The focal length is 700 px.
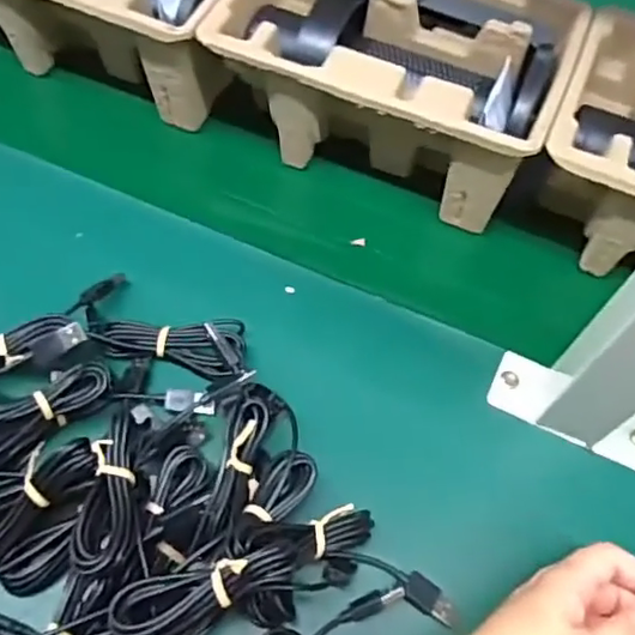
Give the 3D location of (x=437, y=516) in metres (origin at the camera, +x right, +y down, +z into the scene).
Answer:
(0.077, 0.128, 0.456)

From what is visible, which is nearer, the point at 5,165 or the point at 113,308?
the point at 113,308

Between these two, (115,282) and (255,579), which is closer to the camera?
(255,579)

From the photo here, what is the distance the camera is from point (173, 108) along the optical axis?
518 millimetres

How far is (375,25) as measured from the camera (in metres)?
0.49

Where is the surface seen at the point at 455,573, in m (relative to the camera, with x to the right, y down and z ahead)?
(0.086, 0.159, 0.445)

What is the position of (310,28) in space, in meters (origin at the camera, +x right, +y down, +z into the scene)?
(-0.005, -0.193, 0.464)

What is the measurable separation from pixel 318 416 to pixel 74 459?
0.15 m

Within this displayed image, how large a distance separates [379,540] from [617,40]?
370mm

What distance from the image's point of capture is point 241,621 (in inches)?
14.98

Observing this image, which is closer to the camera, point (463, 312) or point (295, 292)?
point (295, 292)

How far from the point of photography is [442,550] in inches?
17.70

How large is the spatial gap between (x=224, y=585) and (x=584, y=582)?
0.17m

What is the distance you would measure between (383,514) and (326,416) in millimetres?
72

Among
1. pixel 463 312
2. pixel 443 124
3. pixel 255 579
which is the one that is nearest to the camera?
pixel 255 579

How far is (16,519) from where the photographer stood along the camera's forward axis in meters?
0.37

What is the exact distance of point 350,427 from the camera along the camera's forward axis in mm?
463

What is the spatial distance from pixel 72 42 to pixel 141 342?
261 millimetres

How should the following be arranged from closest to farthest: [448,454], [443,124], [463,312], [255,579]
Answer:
[255,579] → [443,124] → [448,454] → [463,312]

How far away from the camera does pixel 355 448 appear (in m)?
0.46

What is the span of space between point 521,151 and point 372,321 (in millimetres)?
147

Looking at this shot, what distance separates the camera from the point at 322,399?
46.2 centimetres

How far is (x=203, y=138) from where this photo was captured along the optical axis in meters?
0.57
